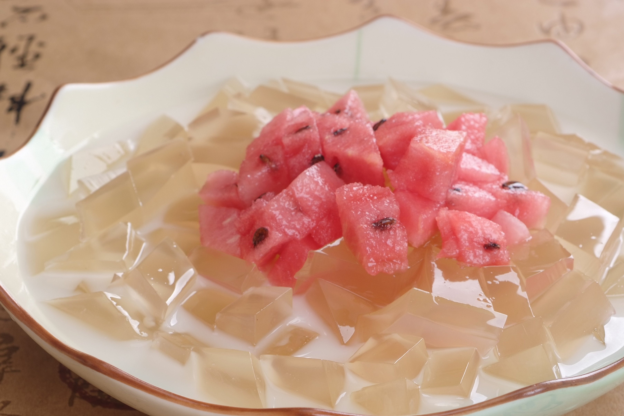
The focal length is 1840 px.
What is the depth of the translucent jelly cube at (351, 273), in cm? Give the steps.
Edges: (302, 267), (416, 278)
Actual size: about 3.8 cm
Size in pixels = sqrt((416 - 302)^2 + (278 - 267)^2) = 115 px
Distance from the camera = focal length * actual size / size in pixels = 1840 * 3.8 / 115 = 60.8 cm
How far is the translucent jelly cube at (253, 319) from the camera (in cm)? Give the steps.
Edges: (232, 335), (290, 288)
Actual size: about 2.3 cm
Size in pixels = sqrt((290 - 232)^2 + (335 - 288)^2) = 75 px
Distance from the camera = focal length * actual size / size in pixels = 1840 * 2.3 / 75 = 56.4 cm
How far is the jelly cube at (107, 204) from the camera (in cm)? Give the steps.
Edges: (127, 171), (81, 238)
Actual size: about 2.8 cm
Size in pixels = sqrt((127 - 81)^2 + (238 - 171)^2) = 81 px
Distance from the camera = focal length * actual size / size in pixels = 1840 * 2.8 / 81 = 63.6 cm
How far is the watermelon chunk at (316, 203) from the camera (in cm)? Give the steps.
Edges: (308, 167), (341, 236)
Actual size: about 2.6 cm
Size in pixels = sqrt((341 - 308)^2 + (236 - 167)^2) = 76 px
Distance from the camera = focal length * actual size / size in pixels = 1840 * 2.6 / 76 = 62.9 cm
